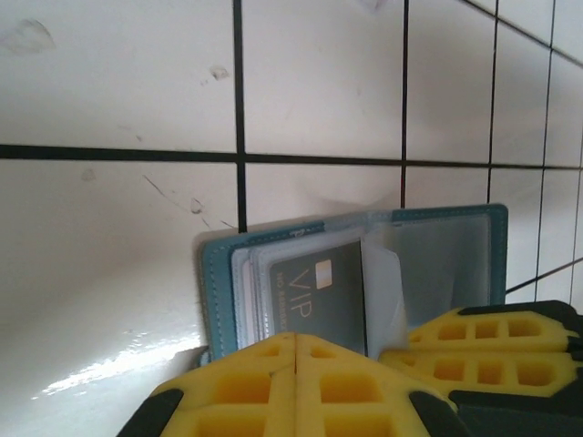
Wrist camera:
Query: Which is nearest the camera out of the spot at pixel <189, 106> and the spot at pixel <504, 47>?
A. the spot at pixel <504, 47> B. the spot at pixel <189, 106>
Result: B
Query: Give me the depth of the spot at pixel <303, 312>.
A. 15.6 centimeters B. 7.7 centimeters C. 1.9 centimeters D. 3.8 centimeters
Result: A
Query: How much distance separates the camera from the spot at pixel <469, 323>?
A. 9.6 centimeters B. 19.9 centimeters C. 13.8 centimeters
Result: C
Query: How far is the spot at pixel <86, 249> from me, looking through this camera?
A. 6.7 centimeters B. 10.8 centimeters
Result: B
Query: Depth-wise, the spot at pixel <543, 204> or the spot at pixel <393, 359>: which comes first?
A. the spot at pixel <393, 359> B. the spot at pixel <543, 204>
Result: A
